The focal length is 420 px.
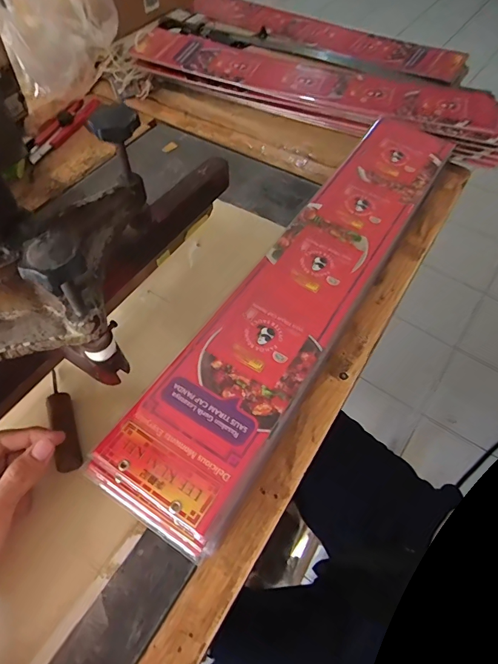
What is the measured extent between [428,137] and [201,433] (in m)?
0.515

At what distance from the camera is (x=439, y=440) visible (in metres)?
1.408

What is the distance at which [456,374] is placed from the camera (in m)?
1.547

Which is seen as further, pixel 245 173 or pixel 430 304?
pixel 430 304

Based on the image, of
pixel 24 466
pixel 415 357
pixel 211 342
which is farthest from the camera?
pixel 415 357

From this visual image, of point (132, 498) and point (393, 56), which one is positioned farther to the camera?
point (393, 56)

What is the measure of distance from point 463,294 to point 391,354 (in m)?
0.425

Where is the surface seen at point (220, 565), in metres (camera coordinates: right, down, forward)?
(-0.022, 0.179, 0.321)

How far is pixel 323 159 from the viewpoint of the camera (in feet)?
1.964

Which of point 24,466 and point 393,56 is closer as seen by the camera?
point 24,466

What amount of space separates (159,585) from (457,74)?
0.921m

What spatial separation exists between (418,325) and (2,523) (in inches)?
59.80

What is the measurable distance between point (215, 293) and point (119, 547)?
0.835 ft

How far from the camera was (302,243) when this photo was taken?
1.496 ft

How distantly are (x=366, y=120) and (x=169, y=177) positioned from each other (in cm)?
30.5

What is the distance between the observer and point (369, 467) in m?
0.618

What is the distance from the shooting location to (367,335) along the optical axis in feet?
1.438

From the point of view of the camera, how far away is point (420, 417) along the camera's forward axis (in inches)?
55.42

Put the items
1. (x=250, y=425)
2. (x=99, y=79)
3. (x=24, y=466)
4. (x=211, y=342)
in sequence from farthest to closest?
(x=99, y=79)
(x=211, y=342)
(x=250, y=425)
(x=24, y=466)

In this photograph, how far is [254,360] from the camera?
37.4 centimetres

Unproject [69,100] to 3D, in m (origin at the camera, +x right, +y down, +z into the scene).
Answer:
(-0.273, -0.352, 0.636)

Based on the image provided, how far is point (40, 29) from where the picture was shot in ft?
1.947

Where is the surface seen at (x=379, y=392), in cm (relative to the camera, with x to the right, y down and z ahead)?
(44.5, 20.8, 142.5)
